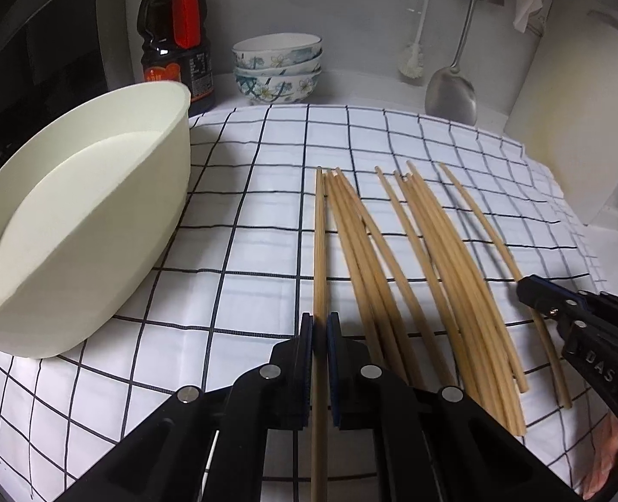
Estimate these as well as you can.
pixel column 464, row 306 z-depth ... 148 mm
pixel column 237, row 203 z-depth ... 198 mm
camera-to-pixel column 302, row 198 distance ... 205 mm
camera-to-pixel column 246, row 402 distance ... 62 mm
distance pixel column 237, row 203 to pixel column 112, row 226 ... 112 mm
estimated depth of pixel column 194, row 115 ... 303 mm
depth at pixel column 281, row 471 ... 91 mm
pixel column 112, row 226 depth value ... 94 mm
